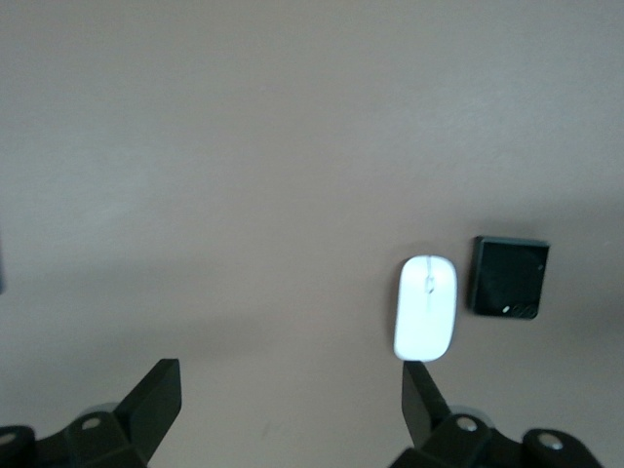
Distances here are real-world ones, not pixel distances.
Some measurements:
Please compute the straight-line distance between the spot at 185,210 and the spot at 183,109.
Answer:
Around 9.9 cm.
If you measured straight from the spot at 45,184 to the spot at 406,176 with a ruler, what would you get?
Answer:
Around 36.5 cm.
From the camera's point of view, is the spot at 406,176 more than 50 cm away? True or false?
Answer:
False.
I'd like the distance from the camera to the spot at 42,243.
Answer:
Around 38.6 cm.
